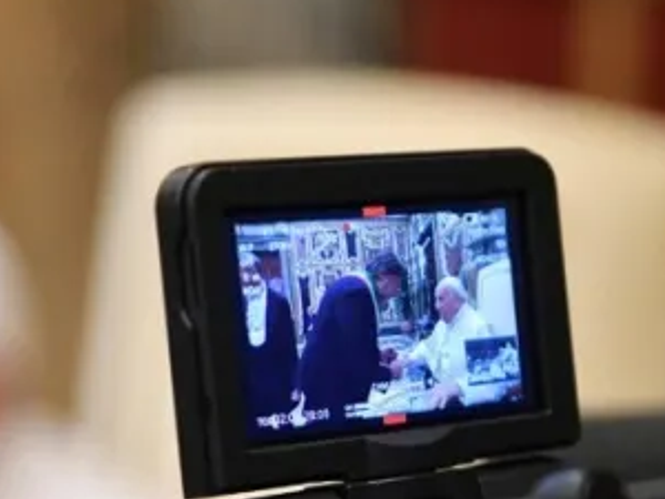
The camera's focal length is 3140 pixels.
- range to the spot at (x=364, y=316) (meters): 0.774
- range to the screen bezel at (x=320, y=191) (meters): 0.765
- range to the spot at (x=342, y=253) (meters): 0.770
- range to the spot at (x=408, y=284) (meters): 0.778
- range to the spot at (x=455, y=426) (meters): 0.786
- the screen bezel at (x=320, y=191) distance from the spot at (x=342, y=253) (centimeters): 1.7
